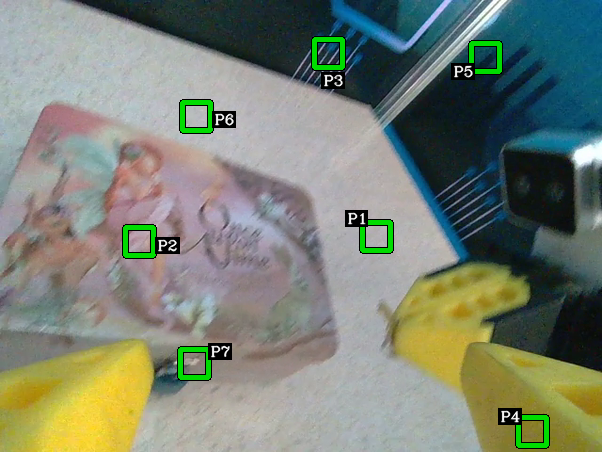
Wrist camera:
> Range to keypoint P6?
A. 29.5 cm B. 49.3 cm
B. 49.3 cm
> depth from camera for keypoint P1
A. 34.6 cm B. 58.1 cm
B. 58.1 cm
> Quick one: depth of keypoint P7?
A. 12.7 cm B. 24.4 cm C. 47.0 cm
B. 24.4 cm
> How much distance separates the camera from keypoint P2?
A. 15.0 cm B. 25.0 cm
B. 25.0 cm
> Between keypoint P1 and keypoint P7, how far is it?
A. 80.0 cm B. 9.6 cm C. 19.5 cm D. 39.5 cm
D. 39.5 cm
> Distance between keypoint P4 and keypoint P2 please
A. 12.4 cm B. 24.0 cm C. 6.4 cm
B. 24.0 cm
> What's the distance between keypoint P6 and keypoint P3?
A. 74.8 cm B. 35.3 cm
B. 35.3 cm
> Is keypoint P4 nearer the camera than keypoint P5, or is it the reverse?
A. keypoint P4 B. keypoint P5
A. keypoint P4
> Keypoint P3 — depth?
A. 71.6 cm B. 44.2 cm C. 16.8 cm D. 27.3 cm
A. 71.6 cm
